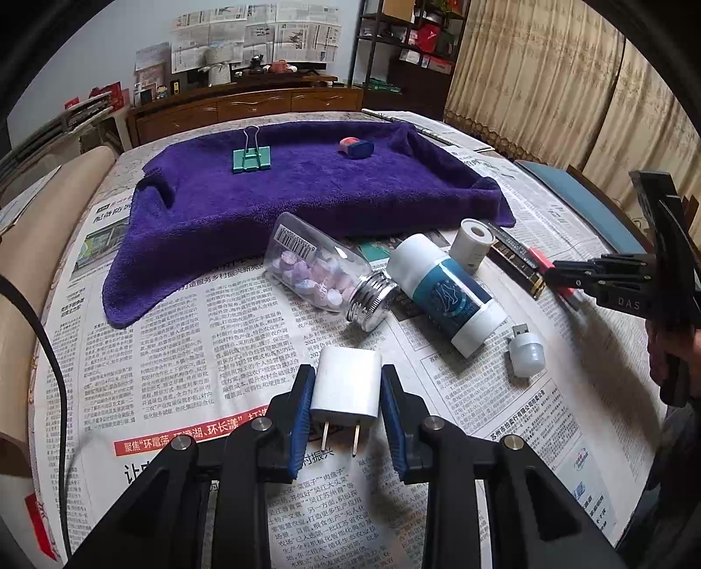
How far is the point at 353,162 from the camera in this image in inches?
11.11

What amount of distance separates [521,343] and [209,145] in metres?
0.363

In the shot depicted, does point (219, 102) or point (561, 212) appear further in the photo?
point (219, 102)

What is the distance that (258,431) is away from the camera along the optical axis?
0.231 ft

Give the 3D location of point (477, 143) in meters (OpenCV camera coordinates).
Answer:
(0.303, -0.374, 0.488)

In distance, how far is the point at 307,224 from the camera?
5.79 inches

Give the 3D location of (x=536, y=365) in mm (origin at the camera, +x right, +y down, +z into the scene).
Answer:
(113, 36, 129)

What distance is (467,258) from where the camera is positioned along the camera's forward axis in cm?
18.7

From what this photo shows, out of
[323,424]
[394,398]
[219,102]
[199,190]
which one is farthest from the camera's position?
[219,102]

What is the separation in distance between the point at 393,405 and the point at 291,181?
22.6 centimetres

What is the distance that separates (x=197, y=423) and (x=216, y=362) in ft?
0.114

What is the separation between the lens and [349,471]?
104 millimetres

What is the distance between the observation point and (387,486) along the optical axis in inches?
3.99

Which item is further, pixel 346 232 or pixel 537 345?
pixel 346 232

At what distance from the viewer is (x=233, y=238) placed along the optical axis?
15.3 cm

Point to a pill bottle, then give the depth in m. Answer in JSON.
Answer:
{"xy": [324, 276], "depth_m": 0.140}

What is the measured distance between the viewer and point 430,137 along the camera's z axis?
1.449 ft

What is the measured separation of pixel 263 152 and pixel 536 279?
0.296 meters
